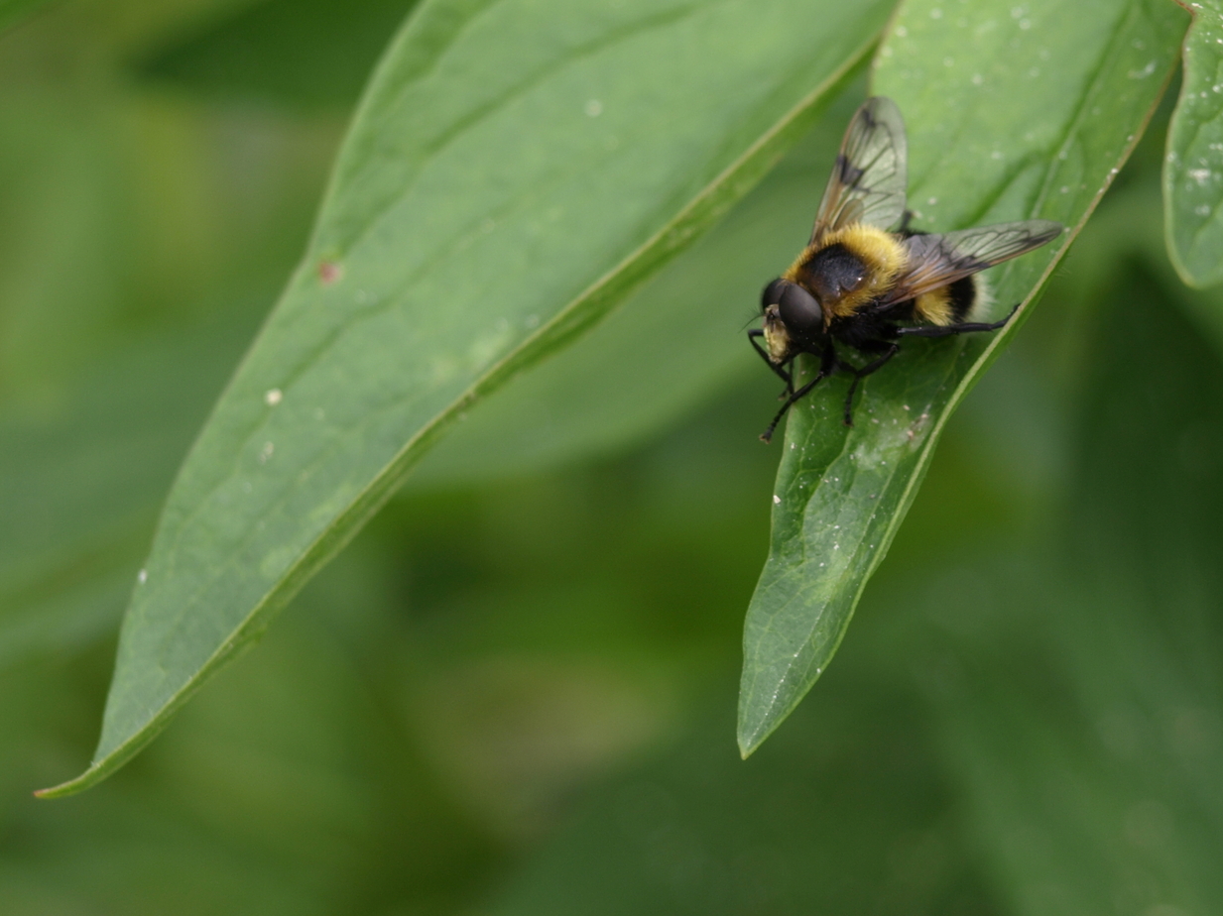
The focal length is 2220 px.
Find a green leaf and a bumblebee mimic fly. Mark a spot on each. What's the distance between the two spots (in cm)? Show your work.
Green leaf: pixel (586, 116), depth ~ 11.7 cm
Bumblebee mimic fly: pixel (877, 271), depth ~ 13.3 cm
Offset in the image plane ~ 1.8 cm
Depth offset = 13.3 - 11.7 = 1.6 cm
Distance = sqrt(offset in the image plane**2 + depth offset**2) = sqrt(1.8**2 + 1.6**2) = 2.4 cm
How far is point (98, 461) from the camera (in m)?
0.167
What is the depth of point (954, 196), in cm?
10.7
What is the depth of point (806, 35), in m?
0.117
